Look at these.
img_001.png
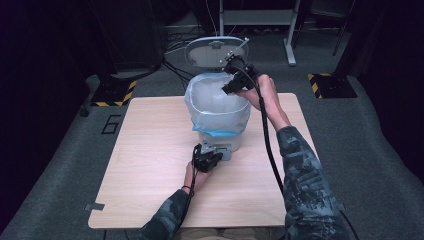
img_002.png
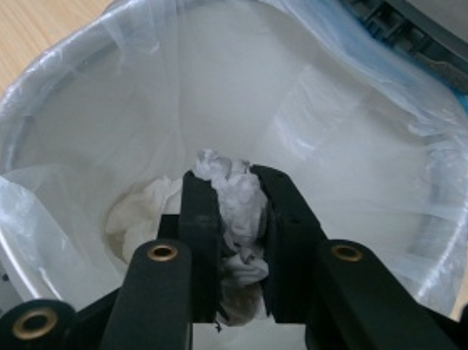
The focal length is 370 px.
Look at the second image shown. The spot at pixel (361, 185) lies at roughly twenty-four centimetres from the camera.
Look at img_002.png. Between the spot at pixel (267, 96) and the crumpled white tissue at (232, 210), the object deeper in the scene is the spot at pixel (267, 96).
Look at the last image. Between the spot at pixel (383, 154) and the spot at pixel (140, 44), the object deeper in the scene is the spot at pixel (383, 154).
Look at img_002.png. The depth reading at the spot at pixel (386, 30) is nineteen centimetres.
